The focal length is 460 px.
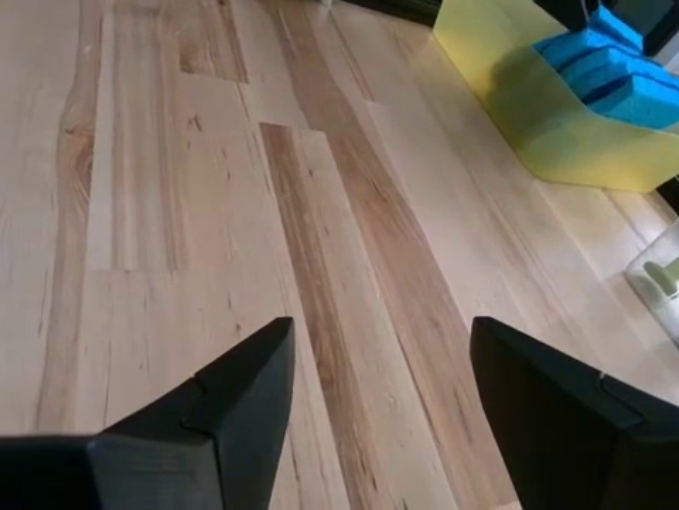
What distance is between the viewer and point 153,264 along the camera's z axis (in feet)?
0.640

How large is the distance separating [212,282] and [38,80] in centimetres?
14.7

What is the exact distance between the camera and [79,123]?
0.228 meters

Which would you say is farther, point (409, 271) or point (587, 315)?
point (587, 315)

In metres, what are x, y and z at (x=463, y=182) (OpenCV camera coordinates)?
(0.089, -0.052, 0.328)

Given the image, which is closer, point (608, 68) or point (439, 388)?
point (439, 388)

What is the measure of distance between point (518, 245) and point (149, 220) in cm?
22.8

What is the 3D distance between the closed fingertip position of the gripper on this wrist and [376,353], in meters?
0.104

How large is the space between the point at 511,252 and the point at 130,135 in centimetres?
23.5

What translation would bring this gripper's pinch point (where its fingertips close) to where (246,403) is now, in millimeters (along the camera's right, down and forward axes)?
(-27, 4, -39)

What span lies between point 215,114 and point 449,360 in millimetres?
192

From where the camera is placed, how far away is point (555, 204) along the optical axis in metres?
0.357

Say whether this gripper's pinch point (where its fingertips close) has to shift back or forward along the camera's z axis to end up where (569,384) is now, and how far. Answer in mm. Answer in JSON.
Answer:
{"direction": "back", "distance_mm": 39}

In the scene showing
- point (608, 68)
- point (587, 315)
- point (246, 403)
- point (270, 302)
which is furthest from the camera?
point (608, 68)

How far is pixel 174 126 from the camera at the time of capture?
0.829ft

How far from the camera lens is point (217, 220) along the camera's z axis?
22.3 cm

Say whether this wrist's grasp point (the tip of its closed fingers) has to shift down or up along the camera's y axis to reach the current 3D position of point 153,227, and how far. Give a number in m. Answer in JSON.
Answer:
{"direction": "up", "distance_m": 0.031}

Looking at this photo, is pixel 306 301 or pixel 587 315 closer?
pixel 306 301

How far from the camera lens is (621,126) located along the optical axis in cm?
33.4

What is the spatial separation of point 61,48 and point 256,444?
27.4cm

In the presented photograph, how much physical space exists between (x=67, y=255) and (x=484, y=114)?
1.171ft

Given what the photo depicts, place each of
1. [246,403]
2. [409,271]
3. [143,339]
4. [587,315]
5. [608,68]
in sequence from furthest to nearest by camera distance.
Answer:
[608,68] → [587,315] → [409,271] → [143,339] → [246,403]

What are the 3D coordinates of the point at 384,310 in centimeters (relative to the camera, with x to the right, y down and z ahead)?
(2.2, 2.8, 22.6)

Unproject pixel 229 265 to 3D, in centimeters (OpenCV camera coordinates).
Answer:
(-5.0, 0.5, 21.0)

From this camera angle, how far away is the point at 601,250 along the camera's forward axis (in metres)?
0.341

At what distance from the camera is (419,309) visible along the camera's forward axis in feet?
0.774

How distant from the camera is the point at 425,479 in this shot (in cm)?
18.0
